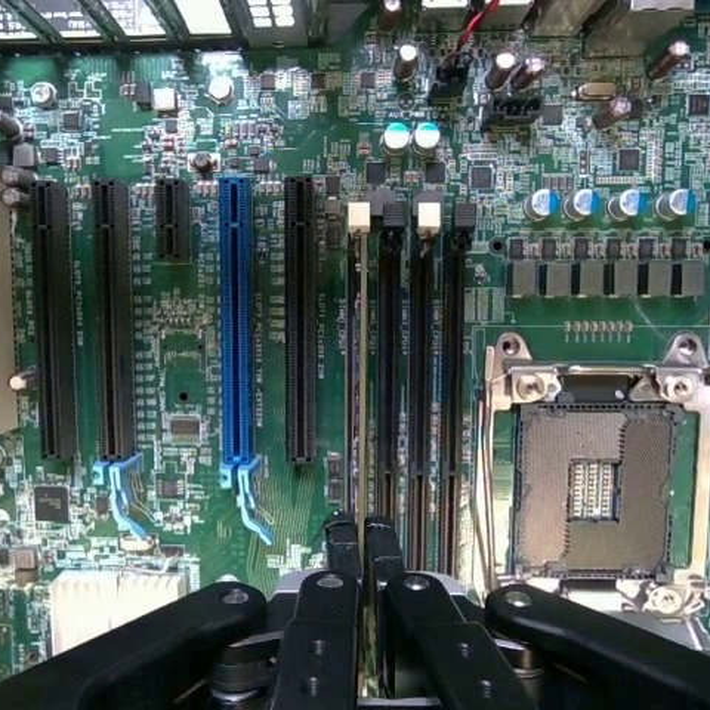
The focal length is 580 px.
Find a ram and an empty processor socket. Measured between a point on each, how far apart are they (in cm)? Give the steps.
Ram: pixel (361, 372), depth: about 18.5 cm
Empty processor socket: pixel (596, 482), depth: about 18.9 cm
Offset in the image plane: about 8.6 cm
Depth offset = 18.9 - 18.5 = 0.4 cm
Distance = sqrt(offset in the image plane^2 + depth offset^2) = sqrt(8.6^2 + 0.4^2) = 8.6 cm
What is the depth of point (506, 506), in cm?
19.0
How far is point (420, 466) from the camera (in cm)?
19.0
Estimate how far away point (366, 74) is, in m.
0.18
